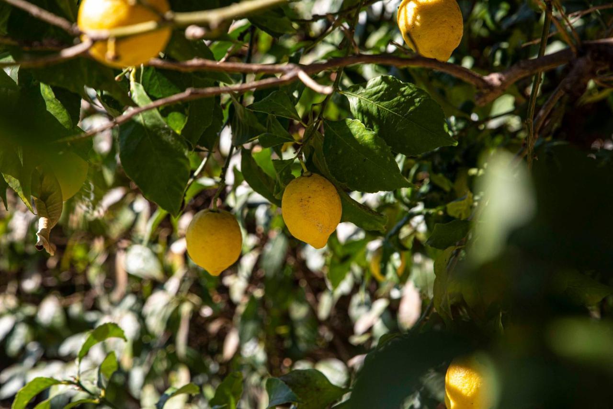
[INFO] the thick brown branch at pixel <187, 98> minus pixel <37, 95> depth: -200 mm
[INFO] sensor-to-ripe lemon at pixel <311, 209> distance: 1030 mm
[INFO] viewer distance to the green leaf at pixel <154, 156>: 930 mm
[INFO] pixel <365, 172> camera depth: 1028 mm
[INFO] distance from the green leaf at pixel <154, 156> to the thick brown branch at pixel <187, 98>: 141 mm
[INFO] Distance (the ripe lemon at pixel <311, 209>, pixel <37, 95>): 336 mm
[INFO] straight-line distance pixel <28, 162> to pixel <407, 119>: 430 mm
